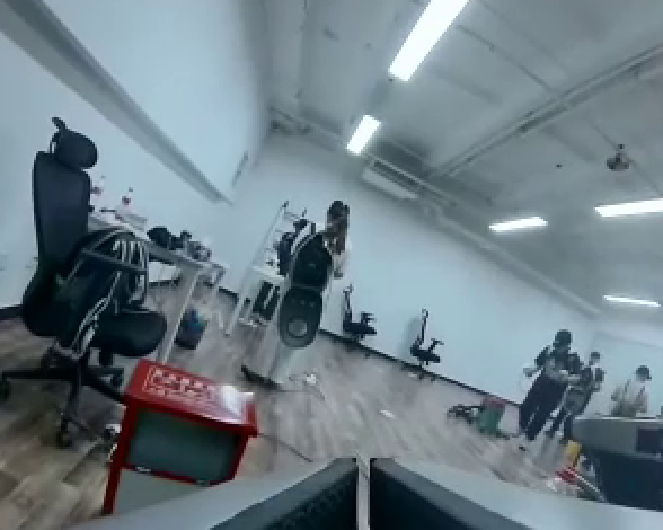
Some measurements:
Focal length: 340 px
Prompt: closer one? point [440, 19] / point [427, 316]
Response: point [440, 19]

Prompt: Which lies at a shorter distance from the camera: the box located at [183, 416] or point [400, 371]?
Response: the box located at [183, 416]

